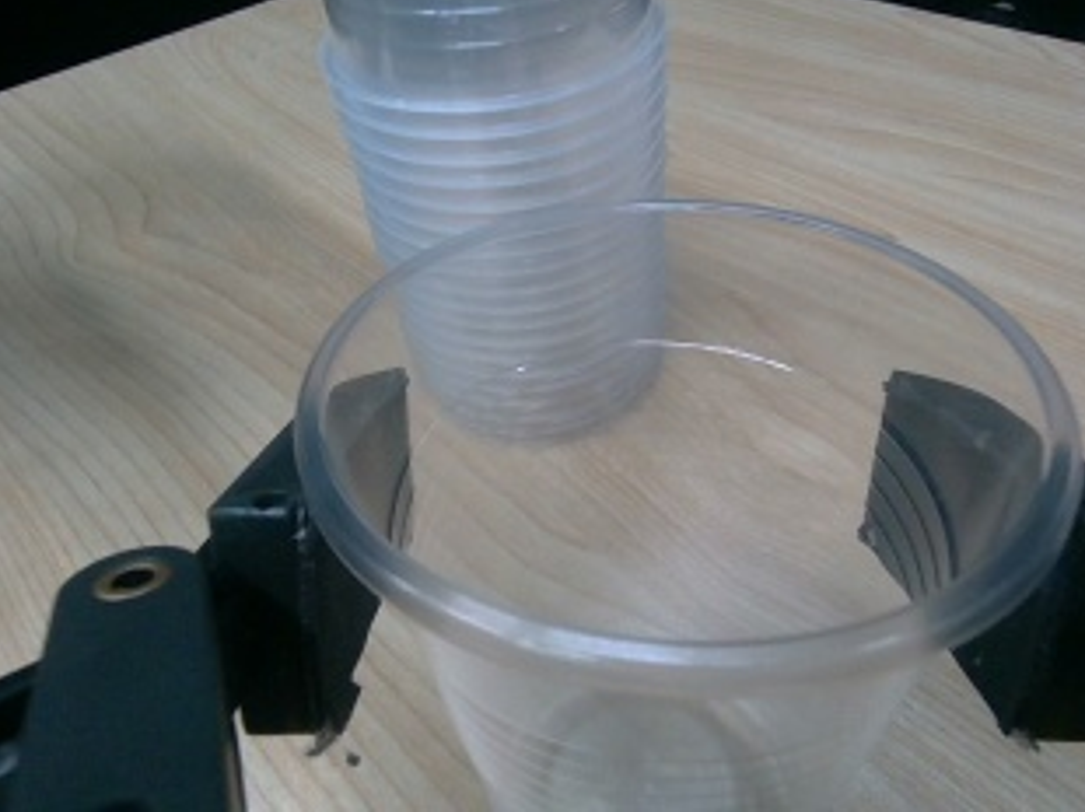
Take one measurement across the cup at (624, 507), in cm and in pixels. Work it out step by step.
Actual size ≈ 6.6 cm
Endpoints: (309, 507), (1072, 507)
Size in pixels = 1072 - 309 = 763 px
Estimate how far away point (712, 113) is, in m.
0.32
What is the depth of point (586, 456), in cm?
19.1
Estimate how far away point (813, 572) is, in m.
0.16
